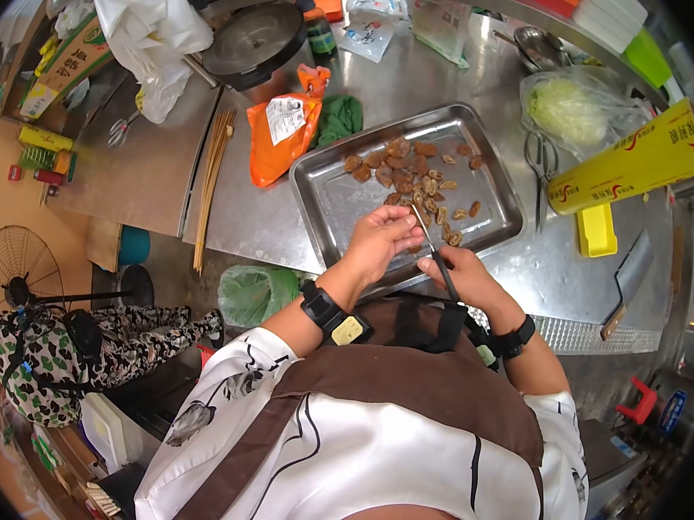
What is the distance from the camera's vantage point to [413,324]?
0.33m

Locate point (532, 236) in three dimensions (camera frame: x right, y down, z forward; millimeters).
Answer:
(378, -44, 447)

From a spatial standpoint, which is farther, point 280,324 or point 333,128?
point 333,128

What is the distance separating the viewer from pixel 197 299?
1.43 metres

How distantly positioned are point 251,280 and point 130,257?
1.07 metres

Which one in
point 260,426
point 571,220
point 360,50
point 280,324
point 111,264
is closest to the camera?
point 260,426

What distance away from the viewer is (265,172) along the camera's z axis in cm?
50.5

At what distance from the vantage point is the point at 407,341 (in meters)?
0.28

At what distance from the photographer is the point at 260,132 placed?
18.78 inches

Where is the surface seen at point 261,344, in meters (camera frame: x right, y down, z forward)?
(-0.103, 0.104, 0.302)

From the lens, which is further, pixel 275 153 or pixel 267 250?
pixel 267 250

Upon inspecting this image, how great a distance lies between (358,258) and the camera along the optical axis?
1.102 feet

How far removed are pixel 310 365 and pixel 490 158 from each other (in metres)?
0.48

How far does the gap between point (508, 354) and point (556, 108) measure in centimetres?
46.3

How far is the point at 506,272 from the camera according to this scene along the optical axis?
460mm

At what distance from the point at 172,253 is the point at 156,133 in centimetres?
106.1

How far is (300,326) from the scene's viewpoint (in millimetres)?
318

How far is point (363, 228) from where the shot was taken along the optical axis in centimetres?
35.7

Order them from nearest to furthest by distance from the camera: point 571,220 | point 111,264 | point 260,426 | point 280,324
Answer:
point 260,426, point 280,324, point 571,220, point 111,264

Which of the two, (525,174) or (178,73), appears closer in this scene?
(525,174)

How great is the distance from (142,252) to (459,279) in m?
1.91

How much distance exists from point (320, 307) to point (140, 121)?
0.90 meters

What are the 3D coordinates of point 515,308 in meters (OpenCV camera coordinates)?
(0.226, 0.067, 0.303)
